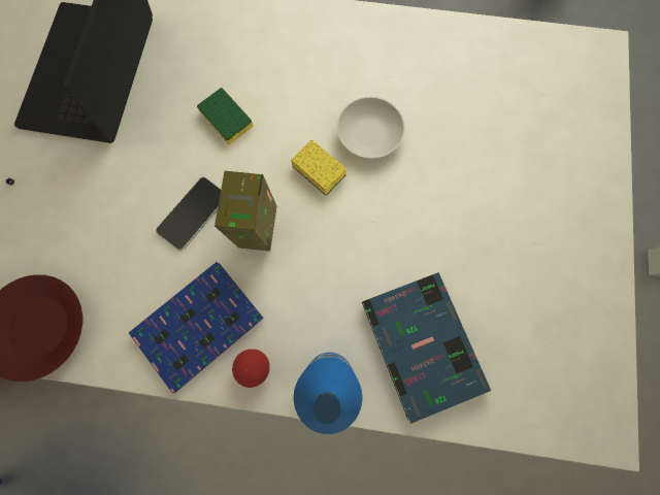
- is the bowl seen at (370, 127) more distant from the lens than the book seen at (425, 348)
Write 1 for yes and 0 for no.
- 1
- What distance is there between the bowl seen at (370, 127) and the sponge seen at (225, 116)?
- 0.307m
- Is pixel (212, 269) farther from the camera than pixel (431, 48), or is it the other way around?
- pixel (431, 48)
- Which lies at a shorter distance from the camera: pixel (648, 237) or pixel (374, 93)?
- pixel (374, 93)
